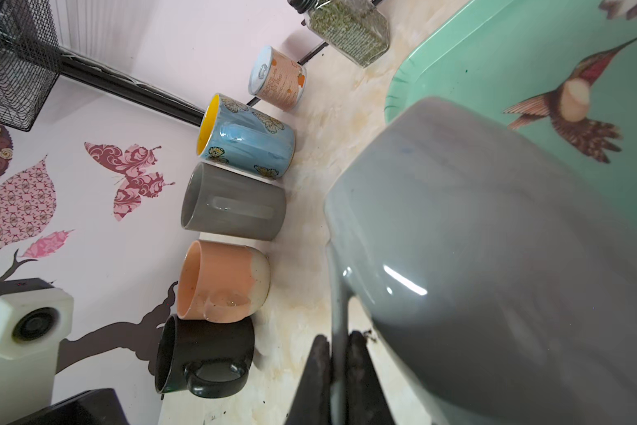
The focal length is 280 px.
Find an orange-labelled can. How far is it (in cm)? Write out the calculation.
Pixel: (277, 77)
Opposite edges: (253, 67), (302, 90)
Apparent span = sqrt((302 - 253)^2 + (90 - 67)^2) = 54 px
Physical span ≈ 8.3 cm
Distance = focal length * physical span / apparent span = 280 * 8.3 / 54 = 43.0 cm
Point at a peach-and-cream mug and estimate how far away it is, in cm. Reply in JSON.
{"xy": [223, 282], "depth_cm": 32.3}
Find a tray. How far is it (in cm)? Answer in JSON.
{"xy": [510, 40], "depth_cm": 19.3}
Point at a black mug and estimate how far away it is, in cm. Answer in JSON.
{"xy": [205, 354], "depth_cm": 32.7}
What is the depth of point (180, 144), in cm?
73.8
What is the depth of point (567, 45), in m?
0.16
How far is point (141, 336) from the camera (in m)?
0.65
